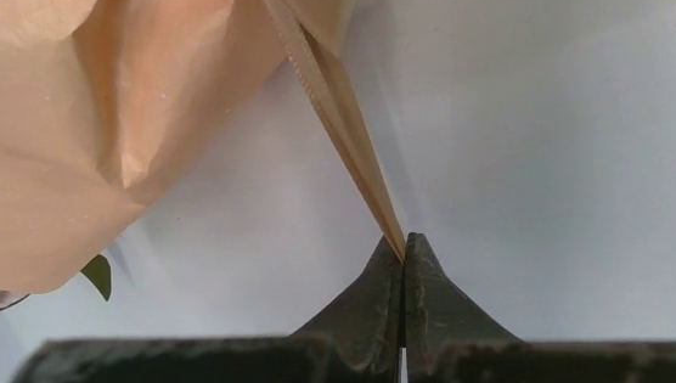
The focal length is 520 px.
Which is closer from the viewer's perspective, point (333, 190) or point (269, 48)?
point (269, 48)

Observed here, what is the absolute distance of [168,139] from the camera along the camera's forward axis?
4.94 inches

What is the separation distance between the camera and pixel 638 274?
4.78 inches

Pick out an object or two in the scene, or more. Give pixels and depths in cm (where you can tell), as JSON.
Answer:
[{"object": "ribbon", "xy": [321, 88]}, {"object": "paper", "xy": [26, 69], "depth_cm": 10.6}]

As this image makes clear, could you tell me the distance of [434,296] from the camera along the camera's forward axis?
0.095m

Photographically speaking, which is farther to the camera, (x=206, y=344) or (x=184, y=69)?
(x=184, y=69)

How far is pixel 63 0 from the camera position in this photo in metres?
0.101

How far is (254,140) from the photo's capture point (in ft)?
0.633

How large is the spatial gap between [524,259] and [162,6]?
0.355ft

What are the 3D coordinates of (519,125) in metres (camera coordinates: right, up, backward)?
(0.045, 0.016, -0.125)

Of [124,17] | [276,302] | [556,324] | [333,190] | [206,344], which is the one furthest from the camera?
[276,302]

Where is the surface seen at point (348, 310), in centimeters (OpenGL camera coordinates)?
(0.2, -2.0, -9.1)

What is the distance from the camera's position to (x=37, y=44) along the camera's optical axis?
10.3 cm

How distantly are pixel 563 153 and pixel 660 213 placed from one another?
2.6 centimetres

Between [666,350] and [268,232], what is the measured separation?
18.7 cm

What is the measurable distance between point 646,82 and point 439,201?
65 mm

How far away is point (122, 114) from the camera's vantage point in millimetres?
120

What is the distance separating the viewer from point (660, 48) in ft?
0.323
